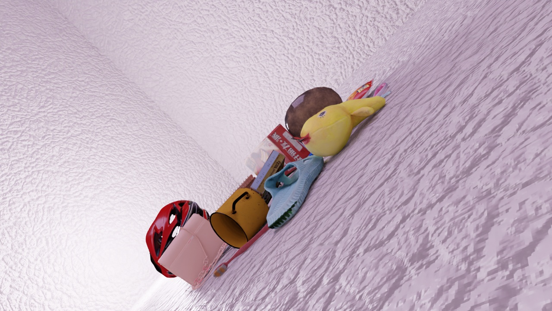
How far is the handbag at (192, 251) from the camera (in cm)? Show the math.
Opposite edges: (209, 221), (172, 272)
Actual size parallel to the image plane ≈ 15.6 cm
Size in the image = √((209 - 172)² + (272 - 221)²) = 63 px
Focal length ≈ 400 px
Depth = focal length × actual size / size in the image = 400 × 15.6 / 63 = 99.0 cm
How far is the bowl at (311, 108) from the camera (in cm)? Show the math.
Opposite edges: (287, 129), (334, 90)
Actual size parallel to the image plane ≈ 15.8 cm
Size in the image = √((334 - 287)² + (129 - 90)²) = 61 px
Depth = focal length × actual size / size in the image = 400 × 15.8 / 61 = 103.6 cm
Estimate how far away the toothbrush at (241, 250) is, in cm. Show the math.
Opposite edges: (214, 276), (266, 224)
Actual size parallel to the image plane ≈ 14.9 cm
Size in the image = √((266 - 214)² + (276 - 224)²) = 74 px
Depth = focal length × actual size / size in the image = 400 × 14.9 / 74 = 80.5 cm
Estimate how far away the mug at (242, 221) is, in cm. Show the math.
Opposite edges: (218, 236), (261, 195)
Actual size parallel to the image plane ≈ 12.8 cm
Size in the image = √((261 - 218)² + (236 - 195)²) = 59 px
Depth = focal length × actual size / size in the image = 400 × 12.8 / 59 = 86.8 cm
